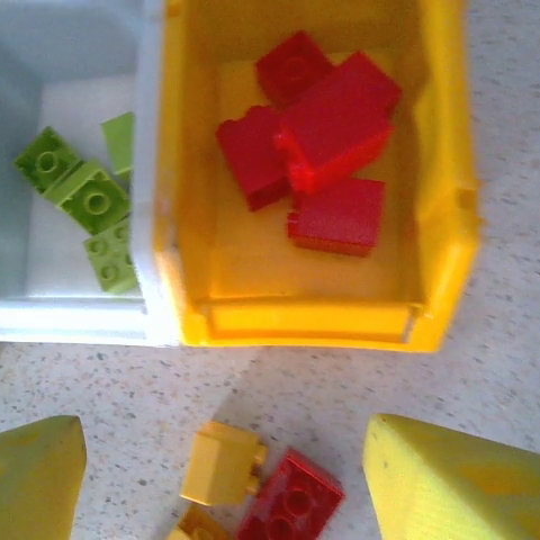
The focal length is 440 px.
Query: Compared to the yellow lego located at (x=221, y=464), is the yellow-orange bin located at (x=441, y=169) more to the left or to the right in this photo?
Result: right
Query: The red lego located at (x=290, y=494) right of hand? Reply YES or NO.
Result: YES.
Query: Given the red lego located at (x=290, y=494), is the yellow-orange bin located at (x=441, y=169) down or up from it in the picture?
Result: up
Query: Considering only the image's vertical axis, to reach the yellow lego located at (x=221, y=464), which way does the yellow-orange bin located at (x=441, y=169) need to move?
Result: down
